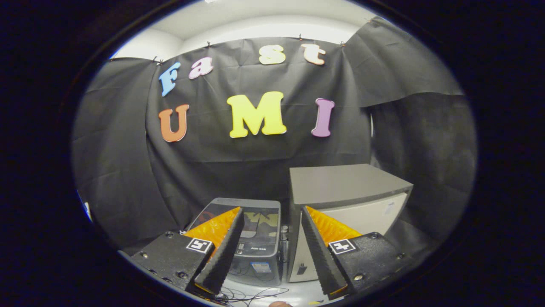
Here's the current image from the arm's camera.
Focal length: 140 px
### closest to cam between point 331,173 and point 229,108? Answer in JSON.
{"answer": "point 331,173"}

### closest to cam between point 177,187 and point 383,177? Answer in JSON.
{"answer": "point 383,177"}

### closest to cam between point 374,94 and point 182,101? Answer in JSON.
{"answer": "point 374,94"}

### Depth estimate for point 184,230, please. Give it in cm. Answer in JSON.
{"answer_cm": 95.3}

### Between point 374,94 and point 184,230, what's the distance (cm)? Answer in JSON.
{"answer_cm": 206.9}

